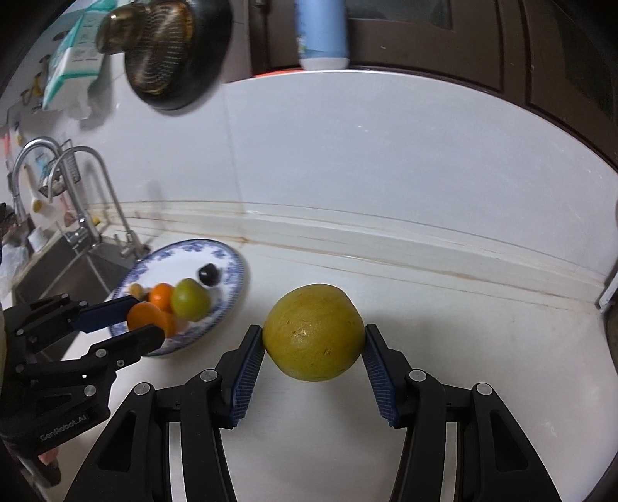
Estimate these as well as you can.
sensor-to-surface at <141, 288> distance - 274 mm
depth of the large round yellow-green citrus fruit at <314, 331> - 96 mm
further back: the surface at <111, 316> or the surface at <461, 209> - The surface at <461, 209>
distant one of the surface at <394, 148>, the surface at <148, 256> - The surface at <148, 256>
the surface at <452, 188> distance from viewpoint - 240 mm
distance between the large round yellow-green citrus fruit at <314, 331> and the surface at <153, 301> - 239 mm
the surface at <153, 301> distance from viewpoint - 238 mm
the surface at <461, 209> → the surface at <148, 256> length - 478 mm
